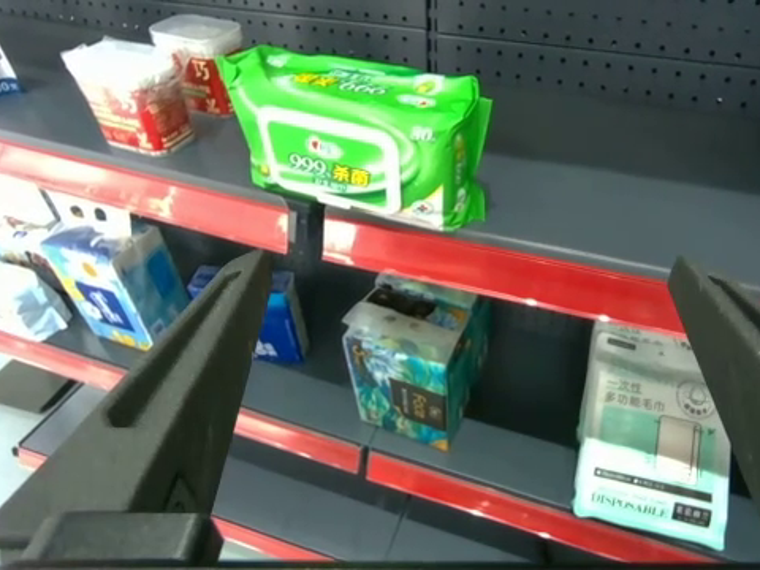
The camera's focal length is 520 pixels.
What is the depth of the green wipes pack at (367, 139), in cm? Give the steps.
Physical span ≈ 18.2 cm
Endpoints: (240, 120), (478, 156)
Span in the image = √((478 - 240)² + (156 - 120)²) = 241 px
Depth = focal length · physical span / span in the image = 520 · 18.2 / 241 = 39.3 cm
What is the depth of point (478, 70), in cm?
61.9
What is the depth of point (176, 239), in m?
0.85
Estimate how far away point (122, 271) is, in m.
0.73
